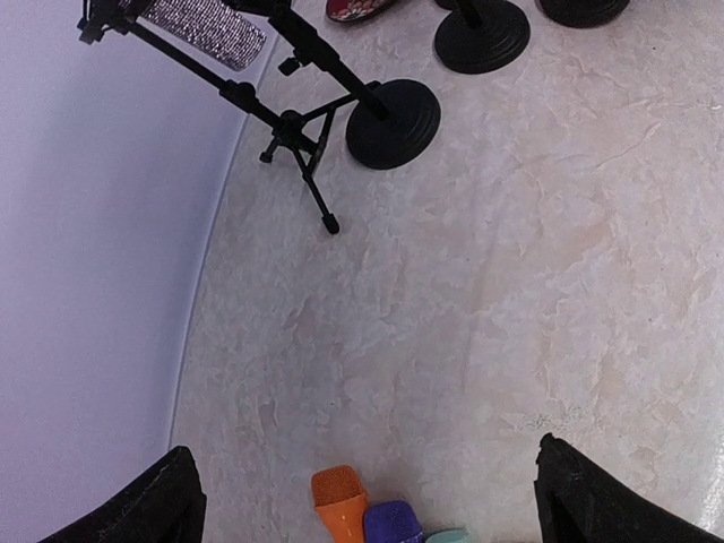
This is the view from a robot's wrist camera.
### If the goal is to get the microphone seen at (212, 27) farther from the photo's vertical midline, should I tap its left or right side?
Right.

### If the gripper must move toward the microphone seen at (212, 27), should it shift left or right in the camera image?
Left.

